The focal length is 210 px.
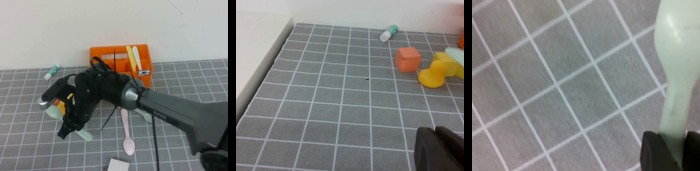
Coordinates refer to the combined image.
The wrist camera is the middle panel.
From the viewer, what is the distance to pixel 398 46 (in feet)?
1.727

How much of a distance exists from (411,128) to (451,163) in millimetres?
268

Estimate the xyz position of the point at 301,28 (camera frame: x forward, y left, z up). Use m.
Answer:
(0.583, 0.126, 0.163)

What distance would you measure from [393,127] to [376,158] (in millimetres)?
63

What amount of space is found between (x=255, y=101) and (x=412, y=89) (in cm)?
28.0

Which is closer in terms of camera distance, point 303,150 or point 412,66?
point 303,150

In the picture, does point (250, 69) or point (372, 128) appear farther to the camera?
point (250, 69)

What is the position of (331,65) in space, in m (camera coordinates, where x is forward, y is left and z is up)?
(0.454, 0.036, 0.047)

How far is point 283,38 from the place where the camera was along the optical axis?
0.544 meters

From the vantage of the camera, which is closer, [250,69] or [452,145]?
[452,145]

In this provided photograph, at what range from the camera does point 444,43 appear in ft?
1.786

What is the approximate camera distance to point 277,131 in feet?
1.057

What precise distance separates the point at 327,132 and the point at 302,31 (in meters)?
0.340

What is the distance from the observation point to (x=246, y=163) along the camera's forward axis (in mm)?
282

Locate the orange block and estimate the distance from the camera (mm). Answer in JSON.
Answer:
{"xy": [407, 58], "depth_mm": 424}

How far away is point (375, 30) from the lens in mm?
588

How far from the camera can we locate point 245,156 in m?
0.289

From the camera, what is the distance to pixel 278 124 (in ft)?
1.086
